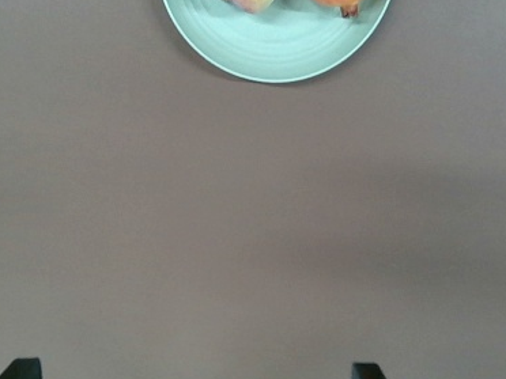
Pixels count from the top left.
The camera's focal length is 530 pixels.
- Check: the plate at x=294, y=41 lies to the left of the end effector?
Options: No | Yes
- No
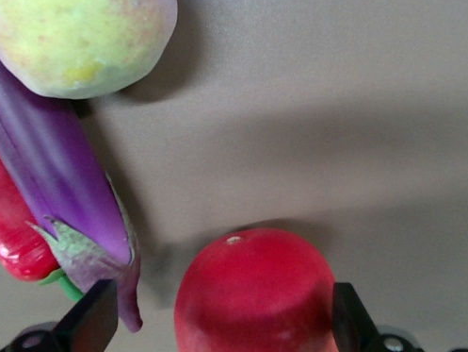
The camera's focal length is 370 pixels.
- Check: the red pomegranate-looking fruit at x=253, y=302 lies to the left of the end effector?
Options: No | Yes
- No
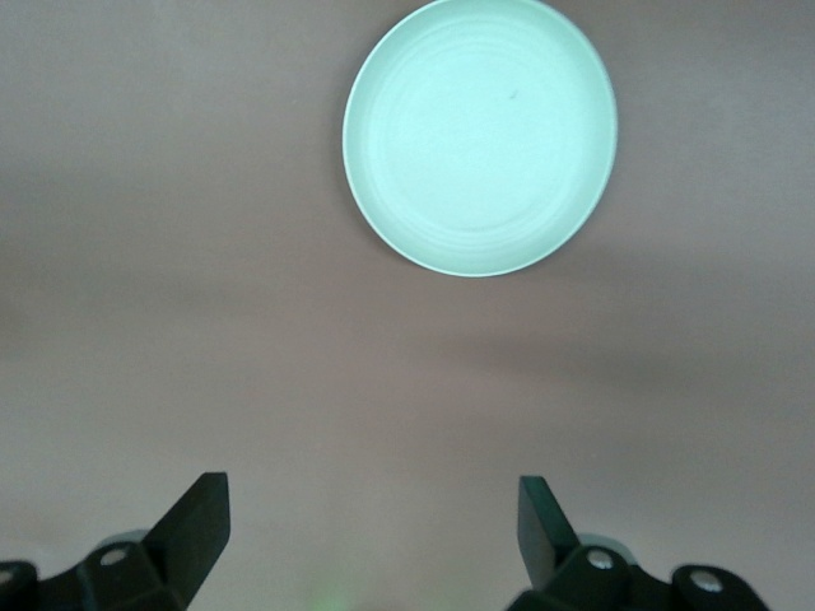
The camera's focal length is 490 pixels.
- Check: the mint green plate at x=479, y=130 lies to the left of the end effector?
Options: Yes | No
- No
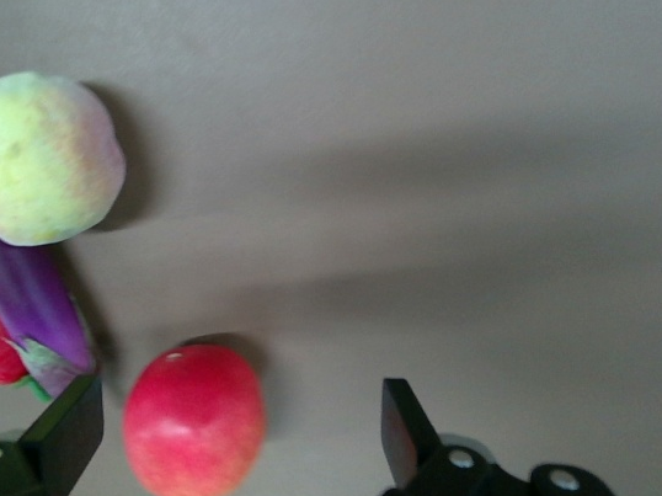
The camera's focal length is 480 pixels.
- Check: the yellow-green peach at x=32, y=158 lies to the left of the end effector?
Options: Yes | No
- Yes
